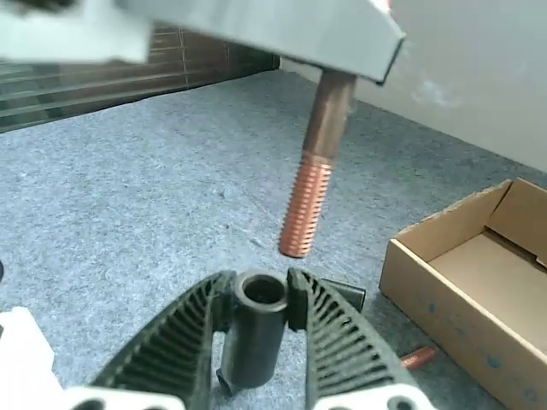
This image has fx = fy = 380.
Q1. From this photo, how wide is the black sleeve? In m, please.
A1. 0.017 m.

